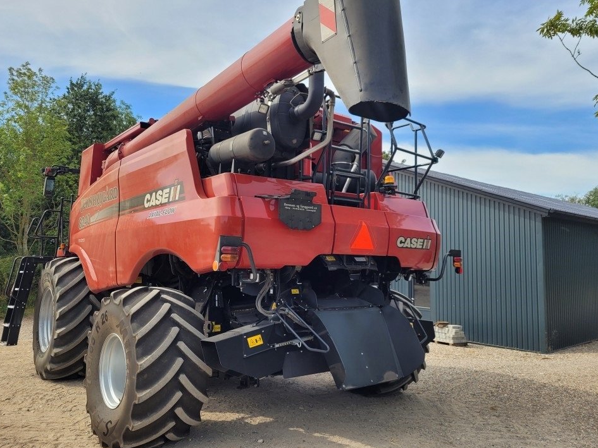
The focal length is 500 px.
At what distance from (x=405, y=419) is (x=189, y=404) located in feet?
7.45

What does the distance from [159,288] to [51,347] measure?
2749mm

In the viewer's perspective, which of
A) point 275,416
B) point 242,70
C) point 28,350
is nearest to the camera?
point 242,70

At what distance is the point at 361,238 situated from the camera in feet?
15.2

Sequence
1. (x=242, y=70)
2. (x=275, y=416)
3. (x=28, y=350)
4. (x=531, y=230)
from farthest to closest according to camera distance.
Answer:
(x=531, y=230), (x=28, y=350), (x=275, y=416), (x=242, y=70)

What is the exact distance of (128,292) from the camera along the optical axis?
417 centimetres

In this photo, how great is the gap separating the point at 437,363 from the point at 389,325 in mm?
4163

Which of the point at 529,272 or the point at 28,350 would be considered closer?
the point at 28,350

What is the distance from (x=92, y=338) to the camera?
447 cm

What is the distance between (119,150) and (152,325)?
3162 mm

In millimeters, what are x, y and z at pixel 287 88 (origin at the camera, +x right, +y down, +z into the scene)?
(-90, -1077, 3967)

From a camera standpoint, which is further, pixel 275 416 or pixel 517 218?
pixel 517 218

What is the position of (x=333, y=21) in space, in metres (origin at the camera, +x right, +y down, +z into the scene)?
(0.24, -1.41, 3.46)

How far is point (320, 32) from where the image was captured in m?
3.51

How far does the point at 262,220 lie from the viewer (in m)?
3.96

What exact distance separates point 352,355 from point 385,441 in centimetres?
83

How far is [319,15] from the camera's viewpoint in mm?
3517

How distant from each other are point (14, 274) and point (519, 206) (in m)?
14.8

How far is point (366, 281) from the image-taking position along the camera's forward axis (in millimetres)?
5197

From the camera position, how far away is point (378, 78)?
337cm

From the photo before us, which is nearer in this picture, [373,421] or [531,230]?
[373,421]

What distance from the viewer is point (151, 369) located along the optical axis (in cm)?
367

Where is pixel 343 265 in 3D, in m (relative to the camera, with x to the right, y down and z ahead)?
(0.42, 0.39, 4.67)
